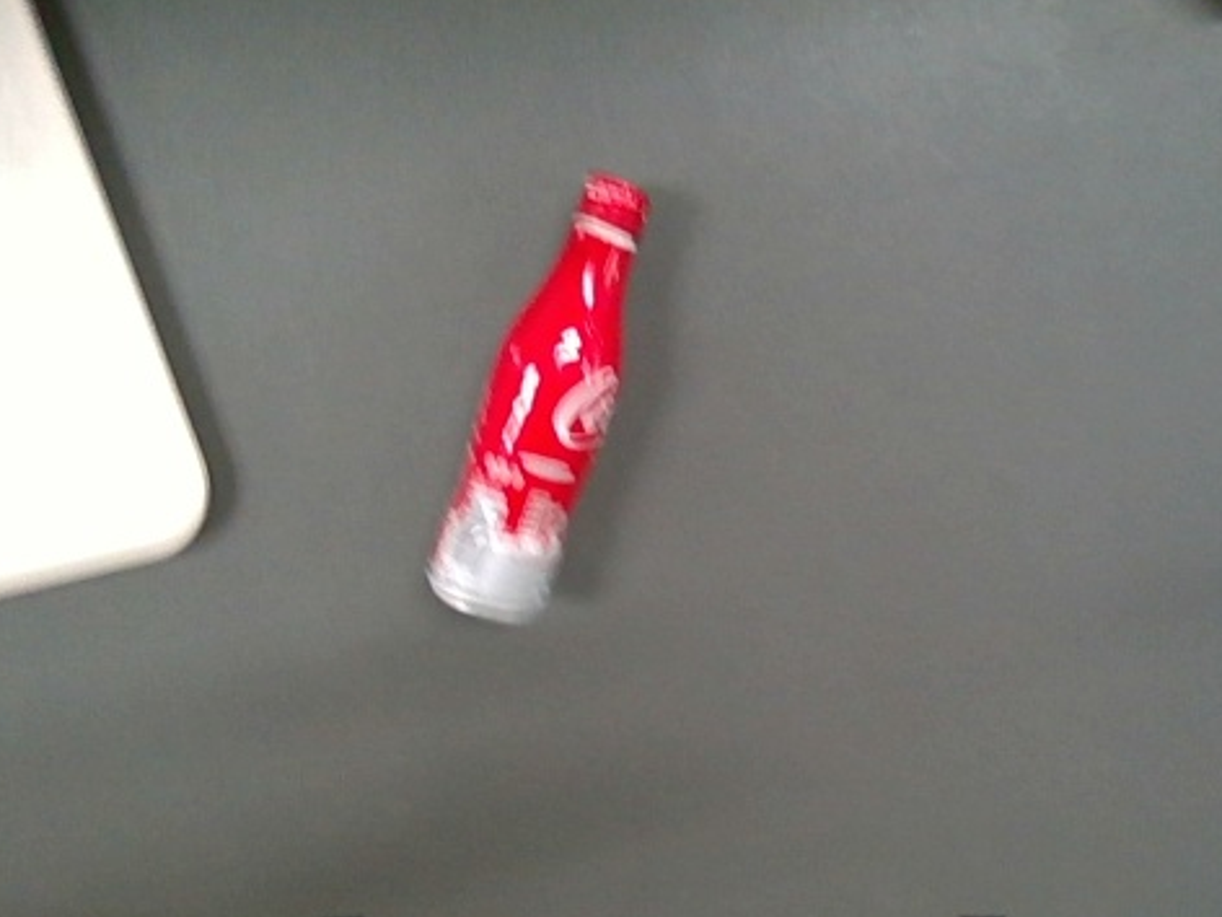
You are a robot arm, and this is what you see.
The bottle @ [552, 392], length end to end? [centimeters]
19.1cm
